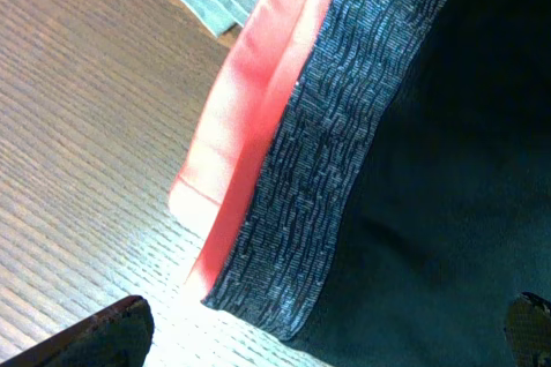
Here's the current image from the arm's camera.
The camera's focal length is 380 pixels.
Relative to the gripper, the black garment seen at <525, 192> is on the right.
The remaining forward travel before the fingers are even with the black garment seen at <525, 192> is 9 centimeters.
